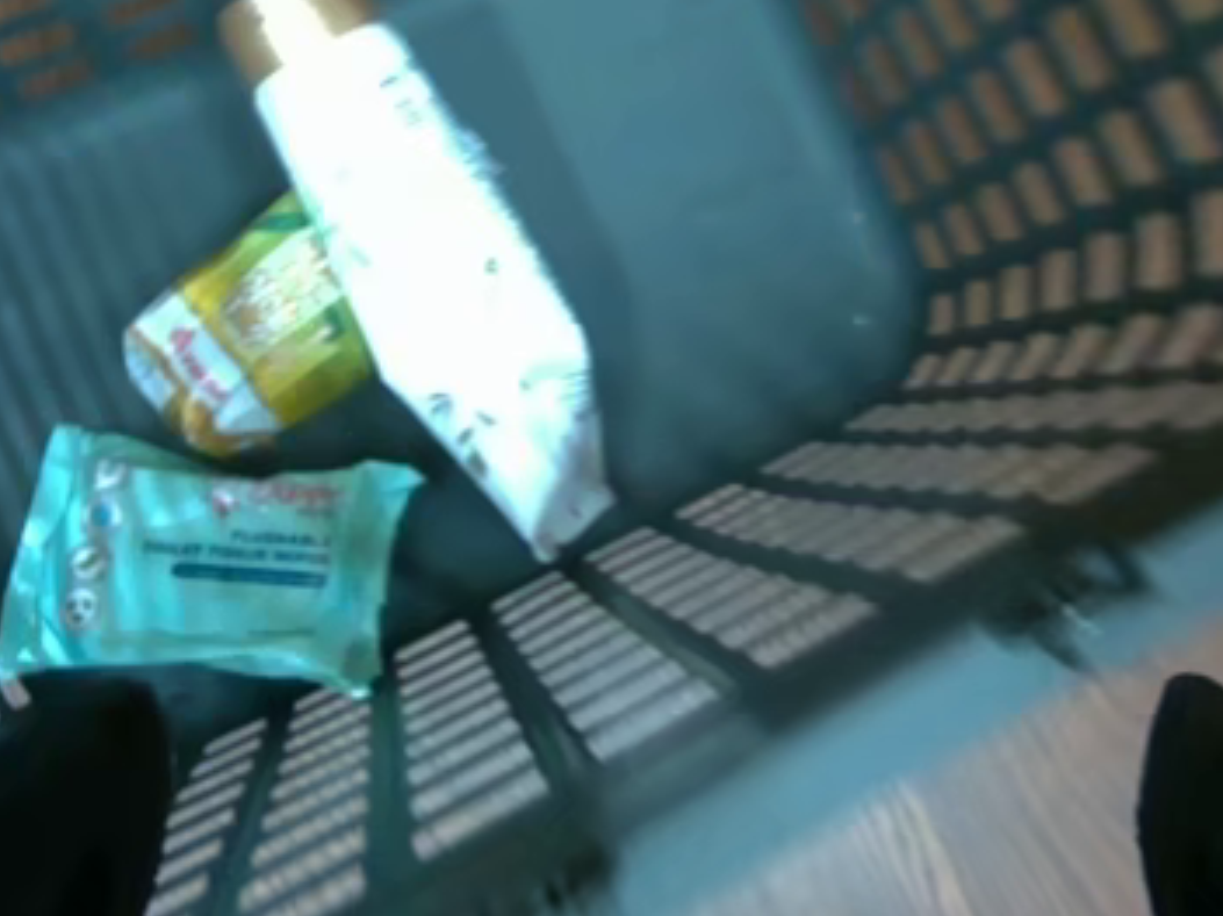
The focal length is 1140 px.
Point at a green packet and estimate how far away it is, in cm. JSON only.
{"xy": [186, 565], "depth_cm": 37.1}
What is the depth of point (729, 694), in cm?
21.3
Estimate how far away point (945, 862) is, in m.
0.461
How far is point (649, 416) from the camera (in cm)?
43.8
